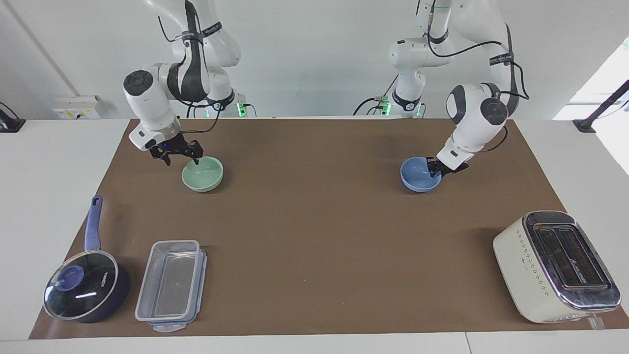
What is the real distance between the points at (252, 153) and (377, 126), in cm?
51.3
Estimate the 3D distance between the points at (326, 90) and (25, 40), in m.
1.60
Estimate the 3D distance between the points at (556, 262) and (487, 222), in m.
0.27
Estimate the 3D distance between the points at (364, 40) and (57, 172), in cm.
150.6
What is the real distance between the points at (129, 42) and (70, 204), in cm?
102.0
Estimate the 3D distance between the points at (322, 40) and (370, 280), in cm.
128.9
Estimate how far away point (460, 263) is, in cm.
90.0
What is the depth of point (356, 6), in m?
1.50
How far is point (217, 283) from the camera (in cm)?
85.7
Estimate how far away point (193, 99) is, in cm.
80.2
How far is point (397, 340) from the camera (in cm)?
77.9
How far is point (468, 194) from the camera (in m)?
1.05
